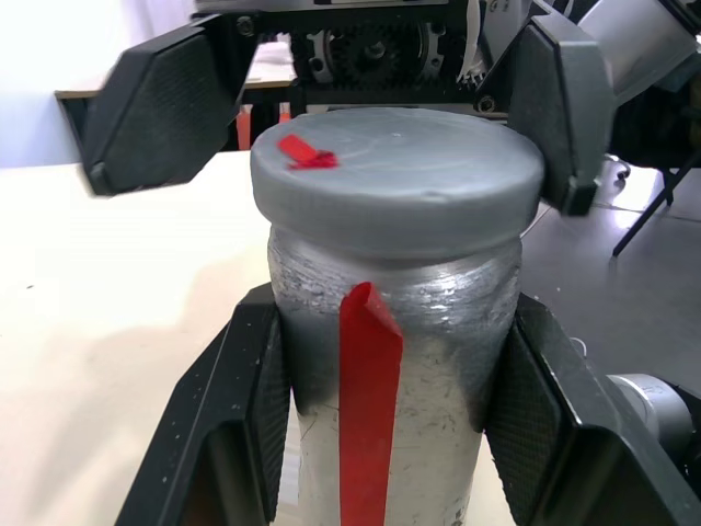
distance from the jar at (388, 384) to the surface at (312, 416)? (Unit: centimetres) around 2.1 cm
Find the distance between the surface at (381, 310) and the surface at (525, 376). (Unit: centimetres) around 2.6 cm
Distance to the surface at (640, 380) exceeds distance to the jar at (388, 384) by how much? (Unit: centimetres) around 29.9 cm
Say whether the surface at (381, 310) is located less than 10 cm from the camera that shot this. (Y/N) Y
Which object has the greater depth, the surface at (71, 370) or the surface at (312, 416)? the surface at (71, 370)
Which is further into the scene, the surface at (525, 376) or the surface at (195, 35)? the surface at (195, 35)
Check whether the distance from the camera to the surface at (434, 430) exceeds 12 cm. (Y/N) N
